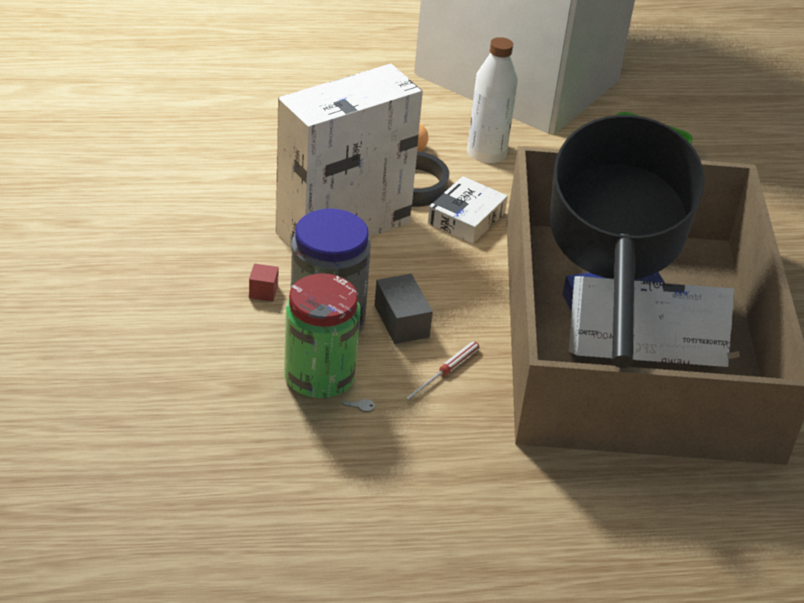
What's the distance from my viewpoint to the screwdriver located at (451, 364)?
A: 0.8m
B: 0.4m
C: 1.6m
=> C
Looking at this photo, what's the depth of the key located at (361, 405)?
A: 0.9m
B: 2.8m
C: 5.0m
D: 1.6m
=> D
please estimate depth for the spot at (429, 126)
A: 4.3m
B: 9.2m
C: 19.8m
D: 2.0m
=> D
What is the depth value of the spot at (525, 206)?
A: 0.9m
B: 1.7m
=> B
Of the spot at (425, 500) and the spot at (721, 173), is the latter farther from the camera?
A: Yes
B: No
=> A
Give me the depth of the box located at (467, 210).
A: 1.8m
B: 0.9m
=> A
